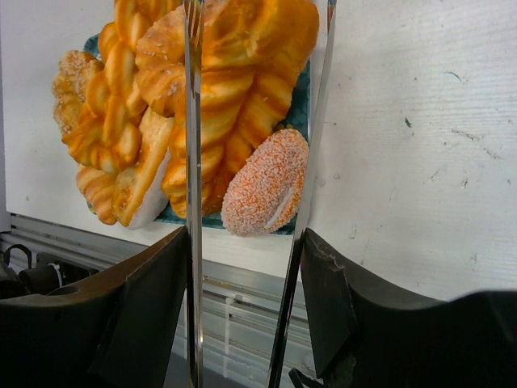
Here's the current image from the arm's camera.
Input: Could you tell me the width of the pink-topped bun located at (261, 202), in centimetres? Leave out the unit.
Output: 5.7
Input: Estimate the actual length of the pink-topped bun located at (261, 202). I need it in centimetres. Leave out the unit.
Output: 10.8
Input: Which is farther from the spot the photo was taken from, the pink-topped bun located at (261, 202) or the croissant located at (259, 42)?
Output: pink-topped bun
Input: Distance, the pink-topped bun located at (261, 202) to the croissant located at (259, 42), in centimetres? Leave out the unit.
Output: 12.1
